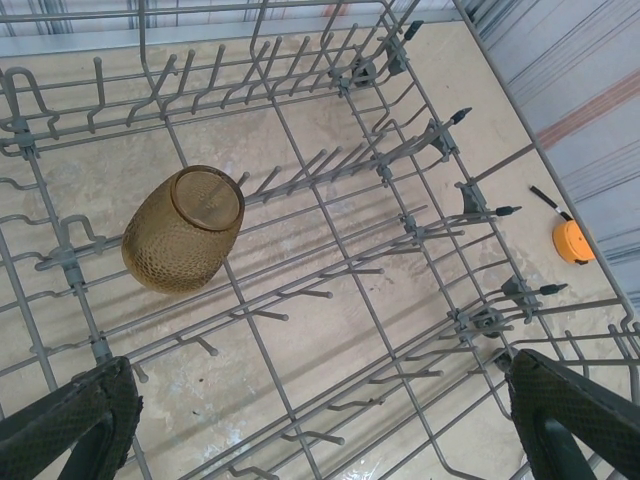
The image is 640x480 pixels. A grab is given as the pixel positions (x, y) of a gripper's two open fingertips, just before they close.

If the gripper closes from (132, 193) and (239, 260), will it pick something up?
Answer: Yes

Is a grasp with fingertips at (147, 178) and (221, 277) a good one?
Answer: Yes

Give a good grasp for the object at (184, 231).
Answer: [[147, 181], [222, 274]]

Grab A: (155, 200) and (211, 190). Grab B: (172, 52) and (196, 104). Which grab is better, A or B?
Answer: B

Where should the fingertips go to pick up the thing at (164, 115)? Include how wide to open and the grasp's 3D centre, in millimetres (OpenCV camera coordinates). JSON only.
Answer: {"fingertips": [[165, 50], [194, 142]], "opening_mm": 85, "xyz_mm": [-106, -110, 300]}

